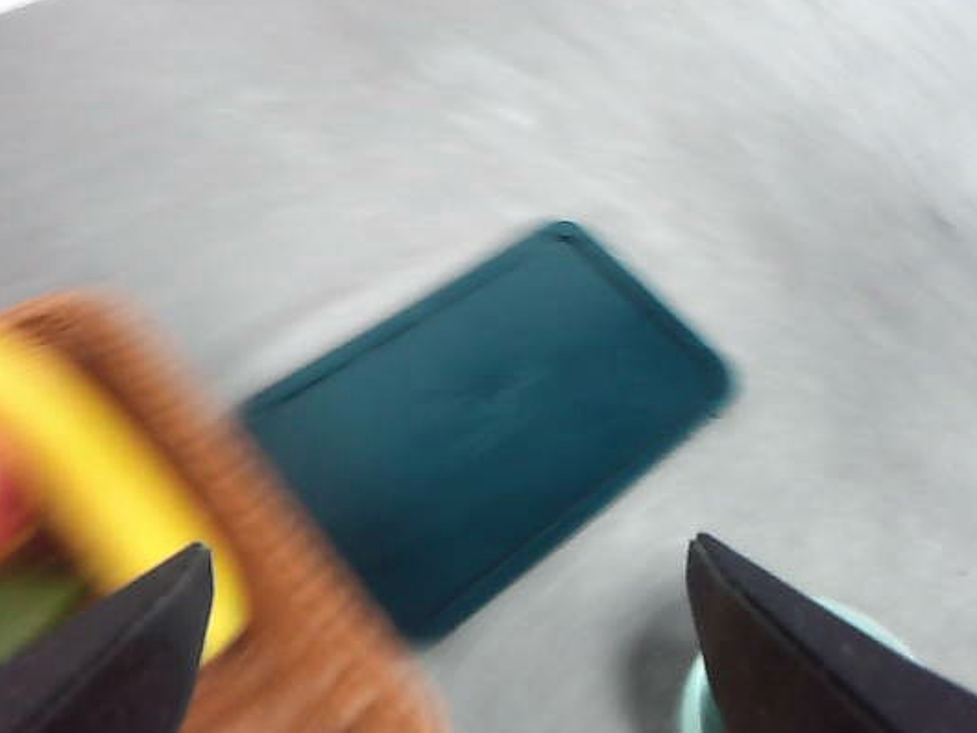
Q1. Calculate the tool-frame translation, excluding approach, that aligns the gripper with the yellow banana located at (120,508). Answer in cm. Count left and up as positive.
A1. +14.6, -11.8

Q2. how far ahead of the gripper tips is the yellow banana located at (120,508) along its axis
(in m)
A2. 0.217

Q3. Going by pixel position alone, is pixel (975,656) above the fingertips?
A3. no

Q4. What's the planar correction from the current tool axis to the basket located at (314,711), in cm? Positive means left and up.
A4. +6.1, -19.8

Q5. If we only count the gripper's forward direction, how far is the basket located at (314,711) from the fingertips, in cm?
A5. 18.3

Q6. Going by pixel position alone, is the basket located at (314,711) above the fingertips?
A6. no

